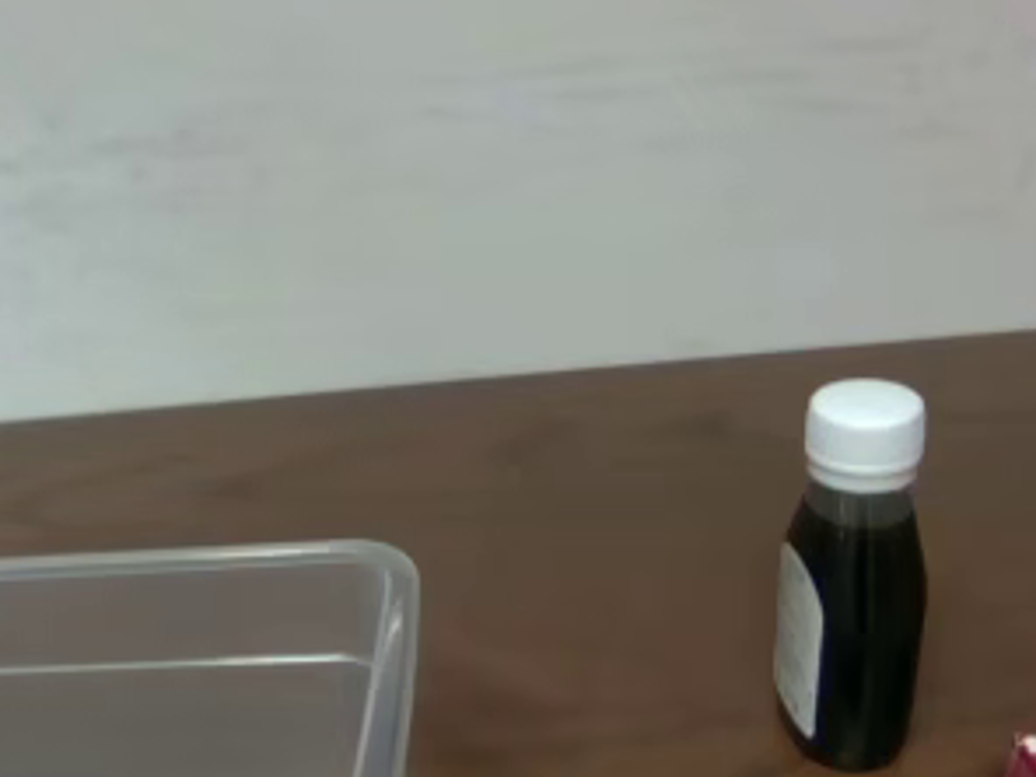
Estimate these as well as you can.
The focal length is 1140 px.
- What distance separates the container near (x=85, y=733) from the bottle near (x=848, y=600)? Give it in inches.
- 8.7 inches
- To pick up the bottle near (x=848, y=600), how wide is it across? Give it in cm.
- 3.9 centimetres
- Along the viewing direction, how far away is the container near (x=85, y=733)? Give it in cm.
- 33.2 centimetres
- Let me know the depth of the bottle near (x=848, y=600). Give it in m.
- 0.310 metres
